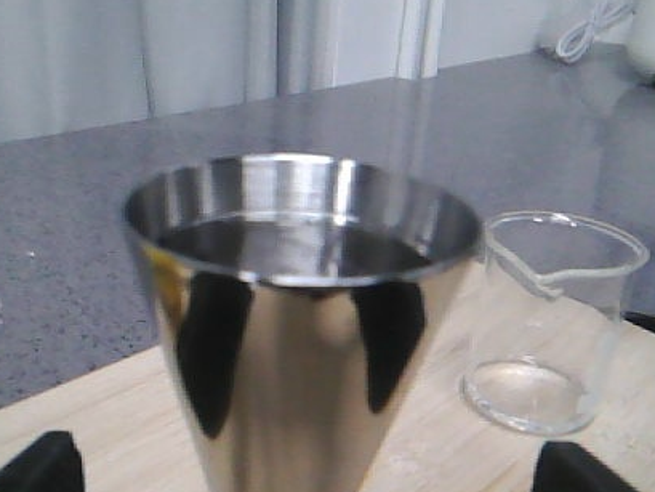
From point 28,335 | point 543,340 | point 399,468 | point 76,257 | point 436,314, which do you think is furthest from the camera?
point 76,257

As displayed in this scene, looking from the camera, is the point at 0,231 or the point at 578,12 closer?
the point at 0,231

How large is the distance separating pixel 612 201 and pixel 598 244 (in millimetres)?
310

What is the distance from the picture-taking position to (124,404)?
0.257 meters

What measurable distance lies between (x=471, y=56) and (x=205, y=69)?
0.455 metres

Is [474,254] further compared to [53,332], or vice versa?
[53,332]

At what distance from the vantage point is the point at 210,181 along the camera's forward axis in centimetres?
12.1

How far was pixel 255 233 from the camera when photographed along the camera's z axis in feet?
0.399

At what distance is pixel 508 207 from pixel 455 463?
1.014ft

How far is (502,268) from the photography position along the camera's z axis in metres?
0.251

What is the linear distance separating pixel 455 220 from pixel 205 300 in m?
0.041

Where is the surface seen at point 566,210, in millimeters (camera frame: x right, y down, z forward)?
(159, -23, 531)

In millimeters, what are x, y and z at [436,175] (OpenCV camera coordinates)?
(80, -52, 581)

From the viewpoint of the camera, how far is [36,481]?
93mm

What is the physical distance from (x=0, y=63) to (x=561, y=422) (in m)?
0.476

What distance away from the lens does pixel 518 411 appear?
0.883 feet

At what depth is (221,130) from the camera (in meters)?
0.652

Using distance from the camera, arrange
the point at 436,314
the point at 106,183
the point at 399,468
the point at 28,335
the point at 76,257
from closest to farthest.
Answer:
the point at 436,314 → the point at 399,468 → the point at 28,335 → the point at 76,257 → the point at 106,183

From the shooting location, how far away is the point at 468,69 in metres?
1.001

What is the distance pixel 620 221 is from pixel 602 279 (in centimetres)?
29.7

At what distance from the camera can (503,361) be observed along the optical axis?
292 millimetres

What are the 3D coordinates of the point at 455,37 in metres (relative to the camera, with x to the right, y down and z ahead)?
(0.159, -0.259, 0.995)
